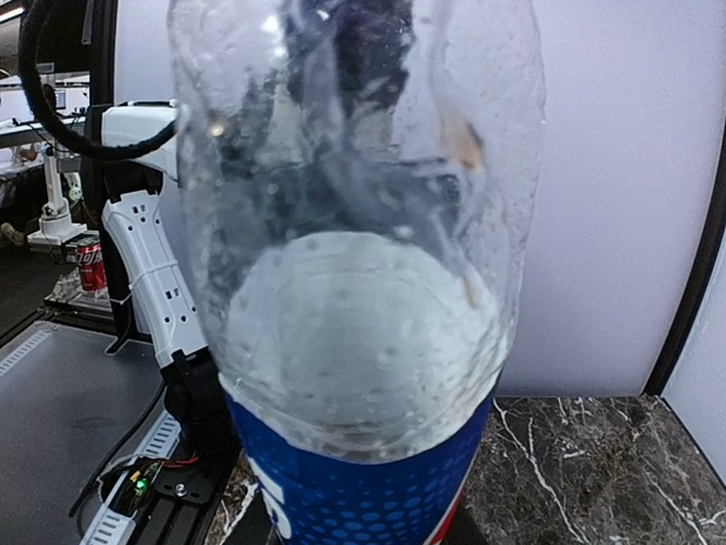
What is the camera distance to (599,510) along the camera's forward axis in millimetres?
381

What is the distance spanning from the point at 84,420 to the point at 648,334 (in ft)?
3.058

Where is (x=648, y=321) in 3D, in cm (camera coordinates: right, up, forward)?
(51.5, -8.8, 59.7)

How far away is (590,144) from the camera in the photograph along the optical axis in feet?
1.639

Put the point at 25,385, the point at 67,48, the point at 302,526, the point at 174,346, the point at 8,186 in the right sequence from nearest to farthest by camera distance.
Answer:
the point at 302,526 < the point at 174,346 < the point at 25,385 < the point at 67,48 < the point at 8,186

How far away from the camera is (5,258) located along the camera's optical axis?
2.603 m

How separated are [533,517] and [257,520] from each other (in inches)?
17.71

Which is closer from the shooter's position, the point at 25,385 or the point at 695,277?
the point at 25,385

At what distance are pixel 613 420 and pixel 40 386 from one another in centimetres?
92.1

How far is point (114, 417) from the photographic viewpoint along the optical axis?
466mm

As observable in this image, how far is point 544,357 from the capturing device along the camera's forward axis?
0.627 meters

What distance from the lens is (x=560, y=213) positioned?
0.541 metres

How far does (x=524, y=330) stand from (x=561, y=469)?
23.2 centimetres

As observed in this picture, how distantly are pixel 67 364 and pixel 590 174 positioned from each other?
0.884 metres

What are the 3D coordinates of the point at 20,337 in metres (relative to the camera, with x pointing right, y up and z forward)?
(-0.662, -0.125, 0.578)

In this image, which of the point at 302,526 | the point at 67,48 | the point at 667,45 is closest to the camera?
the point at 302,526

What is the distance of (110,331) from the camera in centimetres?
65.4

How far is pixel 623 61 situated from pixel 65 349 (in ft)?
3.366

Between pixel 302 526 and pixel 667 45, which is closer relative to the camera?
pixel 302 526

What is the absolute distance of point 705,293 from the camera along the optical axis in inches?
21.18

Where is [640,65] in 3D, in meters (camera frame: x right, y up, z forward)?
(0.413, 0.306, 0.446)

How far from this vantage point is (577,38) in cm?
44.2

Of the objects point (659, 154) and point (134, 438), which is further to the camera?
point (659, 154)
